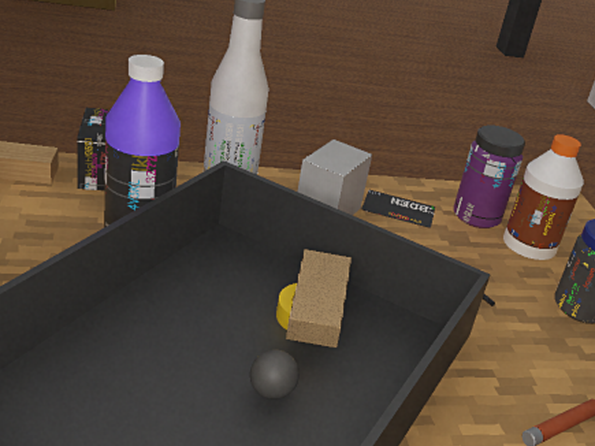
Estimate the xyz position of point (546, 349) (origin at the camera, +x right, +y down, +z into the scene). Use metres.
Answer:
(0.245, 0.125, 0.746)

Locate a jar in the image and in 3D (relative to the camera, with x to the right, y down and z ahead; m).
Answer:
[488,177], at (0.222, -0.053, 0.887)

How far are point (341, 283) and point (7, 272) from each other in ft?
0.999

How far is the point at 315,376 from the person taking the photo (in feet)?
2.182

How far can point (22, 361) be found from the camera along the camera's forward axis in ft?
2.086

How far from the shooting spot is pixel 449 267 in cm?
72.0

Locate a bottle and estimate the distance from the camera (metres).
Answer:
[545, 201], 0.849 metres

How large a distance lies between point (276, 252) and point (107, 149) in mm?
200

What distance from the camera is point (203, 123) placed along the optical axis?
2689 millimetres

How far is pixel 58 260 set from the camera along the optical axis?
635mm

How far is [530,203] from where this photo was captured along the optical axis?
86.2 cm

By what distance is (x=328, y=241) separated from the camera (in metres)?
0.781

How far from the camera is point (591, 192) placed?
2.703 m

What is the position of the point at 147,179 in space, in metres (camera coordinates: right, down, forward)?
(-0.138, -0.040, 0.733)

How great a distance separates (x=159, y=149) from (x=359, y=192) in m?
0.266
